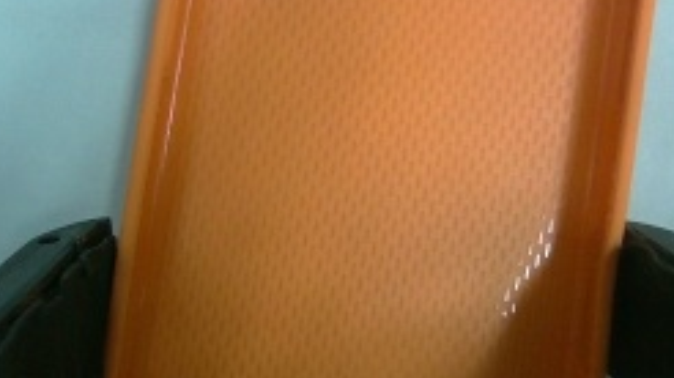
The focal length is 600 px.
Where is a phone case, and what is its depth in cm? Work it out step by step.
Position in the image: (365, 245)
Opposite edges: (128, 200), (614, 263)
Size in pixels = sqrt((614 - 128)^2 + (263 - 200)^2) = 490 px
Physical size ≈ 7.1 cm
Depth = focal length * physical size / size in pixels = 600 * 7.1 / 490 = 8.7 cm
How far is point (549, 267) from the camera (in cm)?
8.9
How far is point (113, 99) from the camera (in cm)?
10.1
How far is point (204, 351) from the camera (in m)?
0.090
